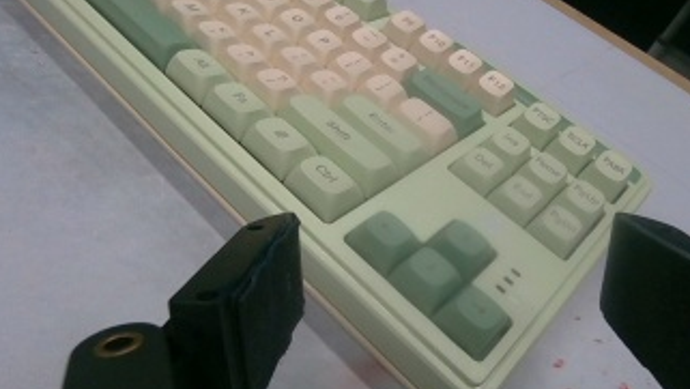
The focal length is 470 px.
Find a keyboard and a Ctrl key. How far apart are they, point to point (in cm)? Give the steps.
Keyboard: at (338, 117), depth ≈ 17.9 cm
Ctrl key: at (321, 181), depth ≈ 15.6 cm
Difference in the image plane ≈ 2.7 cm
Depth difference = 17.9 - 15.6 = 2.3 cm
Total distance = √(difference in the image plane² + depth difference²) = √(2.7² + 2.3²) = 3.5 cm
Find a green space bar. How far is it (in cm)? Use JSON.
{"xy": [149, 31], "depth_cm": 18.1}
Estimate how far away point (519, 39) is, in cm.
35.8
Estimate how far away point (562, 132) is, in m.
0.21
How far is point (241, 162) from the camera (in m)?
0.16
